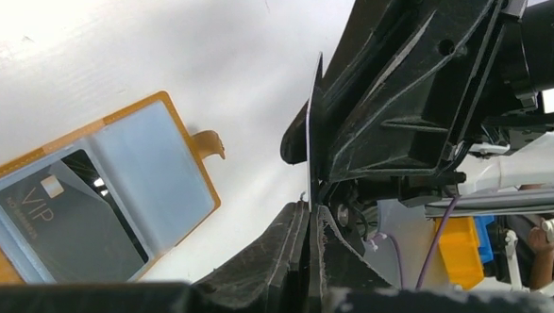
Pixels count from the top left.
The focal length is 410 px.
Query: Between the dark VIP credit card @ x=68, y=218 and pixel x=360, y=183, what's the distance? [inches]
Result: 14.9 in
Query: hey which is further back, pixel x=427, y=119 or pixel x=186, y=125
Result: pixel x=186, y=125
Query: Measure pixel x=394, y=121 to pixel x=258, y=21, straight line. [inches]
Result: 11.5 in
